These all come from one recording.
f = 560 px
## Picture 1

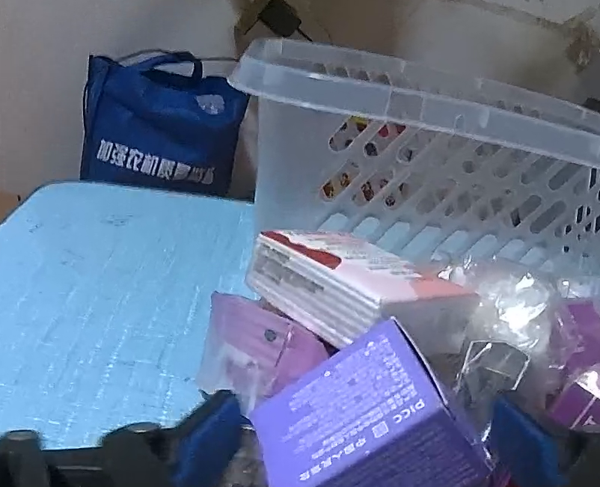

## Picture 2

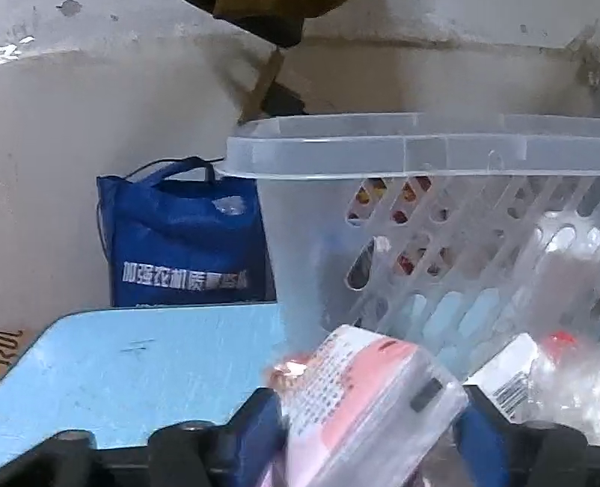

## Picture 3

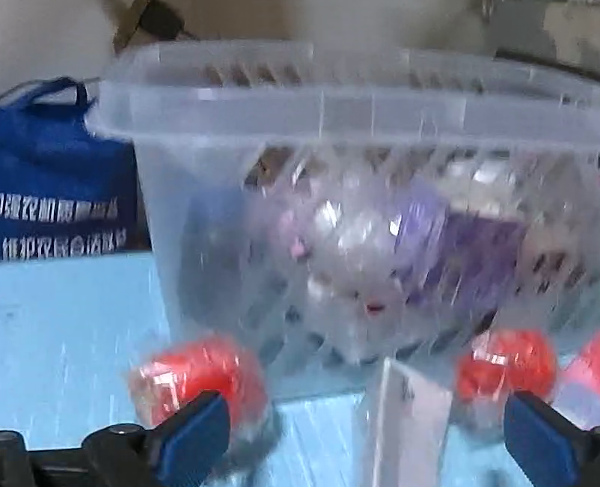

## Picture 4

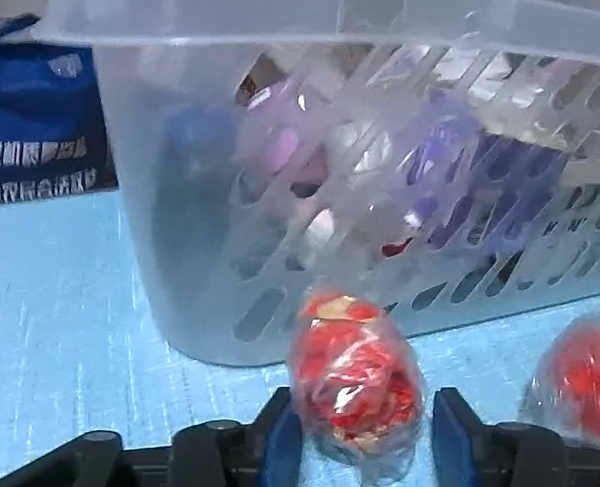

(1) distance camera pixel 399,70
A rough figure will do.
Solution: 14 cm
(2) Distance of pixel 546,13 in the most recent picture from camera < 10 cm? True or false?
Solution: False
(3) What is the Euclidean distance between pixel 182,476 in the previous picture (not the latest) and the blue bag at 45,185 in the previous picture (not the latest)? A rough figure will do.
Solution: 69 cm
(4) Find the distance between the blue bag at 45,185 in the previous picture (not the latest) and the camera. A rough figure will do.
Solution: 70 cm
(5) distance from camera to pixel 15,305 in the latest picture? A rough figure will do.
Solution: 22 cm
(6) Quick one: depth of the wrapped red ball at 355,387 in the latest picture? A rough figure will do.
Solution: 14 cm
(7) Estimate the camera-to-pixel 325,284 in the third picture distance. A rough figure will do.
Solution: 20 cm
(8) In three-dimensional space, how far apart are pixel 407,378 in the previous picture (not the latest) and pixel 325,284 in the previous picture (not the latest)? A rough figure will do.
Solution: 5 cm
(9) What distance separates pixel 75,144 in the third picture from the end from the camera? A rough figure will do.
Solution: 85 cm
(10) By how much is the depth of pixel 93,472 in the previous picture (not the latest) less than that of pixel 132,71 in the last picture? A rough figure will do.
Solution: 4 cm
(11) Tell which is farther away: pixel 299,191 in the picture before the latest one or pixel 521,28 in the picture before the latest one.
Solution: Pixel 521,28 in the picture before the latest one
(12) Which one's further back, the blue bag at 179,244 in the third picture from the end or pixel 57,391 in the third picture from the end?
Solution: The blue bag at 179,244 in the third picture from the end
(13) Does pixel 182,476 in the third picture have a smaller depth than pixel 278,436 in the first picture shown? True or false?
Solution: True
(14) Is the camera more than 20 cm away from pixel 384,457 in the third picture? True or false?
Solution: False
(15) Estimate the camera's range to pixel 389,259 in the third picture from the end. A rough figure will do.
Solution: 22 cm
